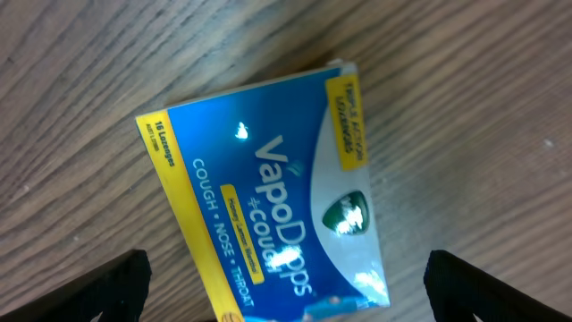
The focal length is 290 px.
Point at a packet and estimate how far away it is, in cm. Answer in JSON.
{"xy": [256, 150], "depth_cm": 10.6}
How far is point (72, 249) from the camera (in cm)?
15.4
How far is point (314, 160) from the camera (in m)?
0.107
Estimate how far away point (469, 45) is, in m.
0.124
